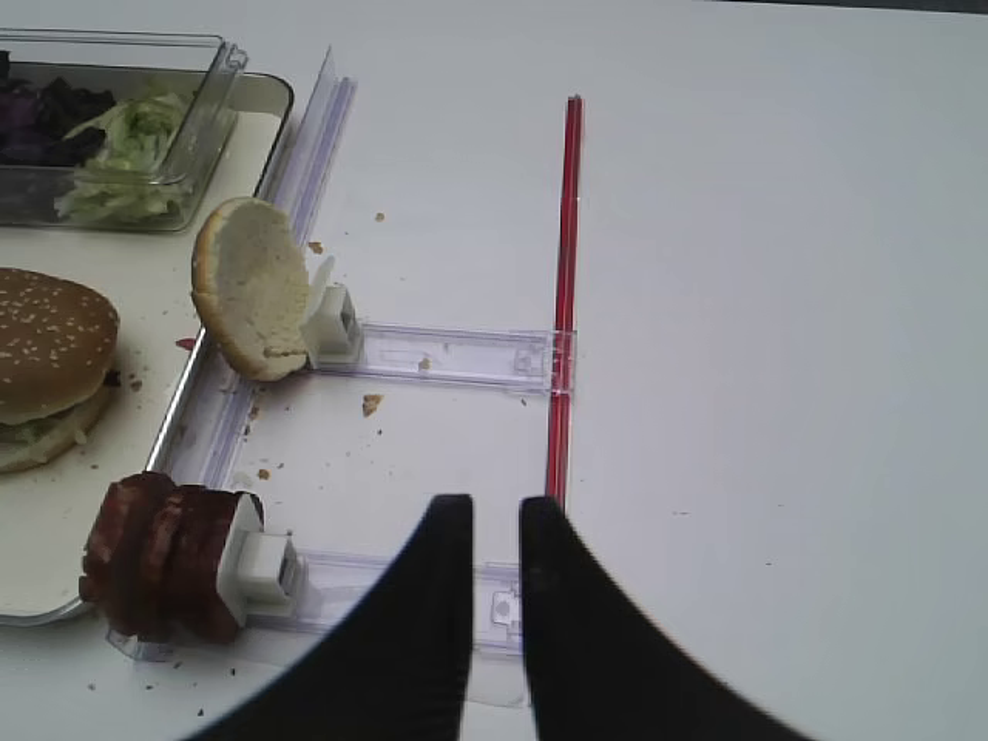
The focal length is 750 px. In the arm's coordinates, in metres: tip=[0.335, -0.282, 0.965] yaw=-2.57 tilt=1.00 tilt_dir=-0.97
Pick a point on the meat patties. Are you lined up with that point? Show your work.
Meat patties: at (162, 558)
Where the gripper would land if lowered straight down: below the picture
Offset right in the picture ≈ -0.131 m
Offset up in the picture ≈ 0.059 m
Picture right, in the arm's axes = (cos(yaw), sin(yaw)) = (cos(-2.57), sin(-2.57)) = (-0.841, -0.541)
Picture up, in the arm's axes = (-sin(yaw), cos(yaw)) = (0.541, -0.841)
Move = offset right × picture right + offset up × picture up = -0.131 × (-0.841, -0.541) + 0.059 × (0.541, -0.841) = (0.142, 0.021) m
Goal = tip + move = (0.335, -0.282) + (0.142, 0.021) = (0.477, -0.261) m
Distance to move = √(0.142² + 0.021²) = 0.144 m
Lined up (within 0.02 m)? 0.144 ≥ 0.02, so no
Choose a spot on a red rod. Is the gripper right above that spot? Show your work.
Red rod: at (567, 295)
Where the gripper would land if lowered straight down: below the picture
Offset right in the picture ≈ 0.032 m
Offset up in the picture ≈ 0.234 m
Picture right, in the arm's axes = (cos(yaw), sin(yaw)) = (cos(-2.57), sin(-2.57)) = (-0.841, -0.541)
Picture up, in the arm's axes = (-sin(yaw), cos(yaw)) = (0.541, -0.841)
Move = offset right × picture right + offset up × picture up = 0.032 × (-0.841, -0.541) + 0.234 × (0.541, -0.841) = (0.100, -0.214) m
Goal = tip + move = (0.335, -0.282) + (0.100, -0.214) = (0.435, -0.496) m
Distance to move = √(0.100² + (-0.214)²) = 0.236 m
Lined up (within 0.02 m)? 0.236 ≥ 0.02, so no
